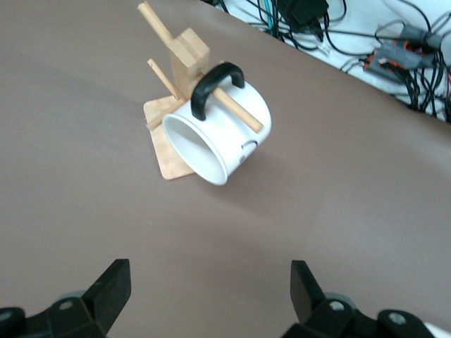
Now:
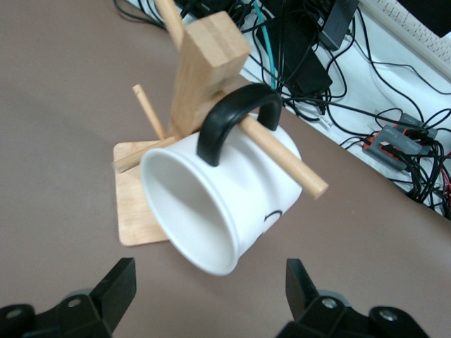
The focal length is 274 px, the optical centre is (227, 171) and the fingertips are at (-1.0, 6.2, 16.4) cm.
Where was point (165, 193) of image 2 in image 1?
[182, 139]
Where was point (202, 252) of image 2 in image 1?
[210, 173]
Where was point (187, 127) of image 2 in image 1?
[186, 94]
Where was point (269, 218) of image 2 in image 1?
[246, 147]
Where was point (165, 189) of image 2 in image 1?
[182, 136]
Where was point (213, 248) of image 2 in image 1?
[217, 170]
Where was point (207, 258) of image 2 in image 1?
[215, 176]
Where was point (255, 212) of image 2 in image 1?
[235, 144]
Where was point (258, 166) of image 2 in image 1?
[232, 115]
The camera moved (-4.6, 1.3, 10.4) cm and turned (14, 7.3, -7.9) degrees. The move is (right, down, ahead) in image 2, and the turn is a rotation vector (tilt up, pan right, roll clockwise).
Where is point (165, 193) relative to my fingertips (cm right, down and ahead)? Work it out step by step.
Match in image 1: (182, 139)
Lens distortion: small
Without the rotation = (182, 139) rotated by (-14, -7.3, 7.9) degrees = (146, 198)
Disparity in x = 146 - 165 = -19 px
Pixels from centre = 146 - 227 = -81 px
Depth = (focal length * move right - pixels from centre * move ahead) / disparity = (274 * (-4.6) - (-81) * 10.4) / (-19) = (-1260.4 - (-842.4)) / (-19) = -418 / (-19) = 22.0 cm
Right of the camera = (x - centre x) * depth / focal length = (165 - 227) * 22.0 / 274 = -5.0 cm
Down from the camera = (y - centre y) * depth / focal length = (193 - 171) * 22.0 / 274 = 1.8 cm
Offset = (right, down, depth) - fingertips = (-5.0, 1.8, 22.0) - (-1.0, 6.2, 16.4) = (-4.0, -4.4, 5.6) cm
If I closed now, would that point be between the fingertips? no
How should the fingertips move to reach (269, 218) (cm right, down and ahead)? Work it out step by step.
Match in image 1: (246, 147)
Lens distortion: small
Without the rotation = (246, 147) rotated by (-14, -7.3, 7.9) degrees = (209, 215)
Disparity in x = 209 - 269 = -60 px
Pixels from centre = 209 - 227 = -18 px
Depth = (focal length * move right - pixels from centre * move ahead) / disparity = (274 * (-4.6) - (-18) * 10.4) / (-60) = (-1260.4 - (-187.2)) / (-60) = -1073.2 / (-60) = 17.9 cm
Right of the camera = (x - centre x) * depth / focal length = (269 - 227) * 17.9 / 274 = 2.7 cm
Down from the camera = (y - centre y) * depth / focal length = (218 - 171) * 17.9 / 274 = 3.1 cm
Offset = (right, down, depth) - fingertips = (2.7, 3.1, 17.9) - (-1.0, 6.2, 16.4) = (3.7, -3.1, 1.5) cm
If I closed now, would that point be between the fingertips? no
